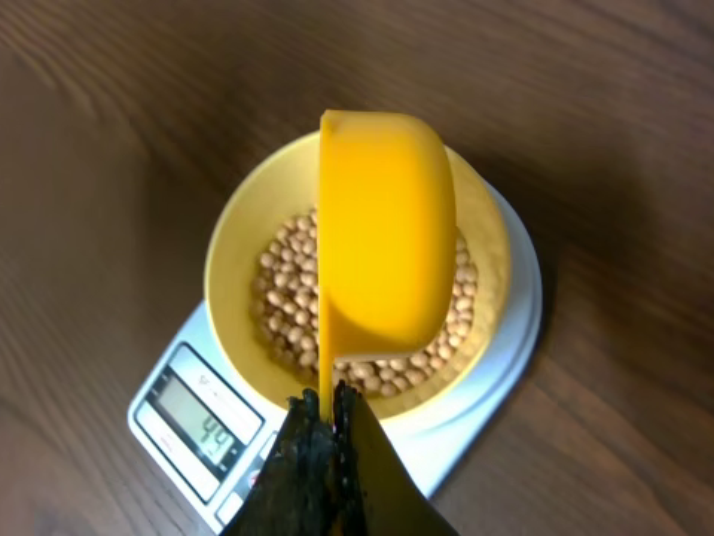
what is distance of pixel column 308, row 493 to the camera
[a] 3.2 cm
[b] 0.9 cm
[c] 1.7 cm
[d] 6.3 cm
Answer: d
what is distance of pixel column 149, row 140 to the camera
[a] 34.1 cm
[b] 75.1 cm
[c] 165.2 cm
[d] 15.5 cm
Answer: a
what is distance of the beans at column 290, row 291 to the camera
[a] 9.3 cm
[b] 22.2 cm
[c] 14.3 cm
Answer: b
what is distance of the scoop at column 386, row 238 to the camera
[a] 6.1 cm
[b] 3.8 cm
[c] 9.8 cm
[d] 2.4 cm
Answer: c
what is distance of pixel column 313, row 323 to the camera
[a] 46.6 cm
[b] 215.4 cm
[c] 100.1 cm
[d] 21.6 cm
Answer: d
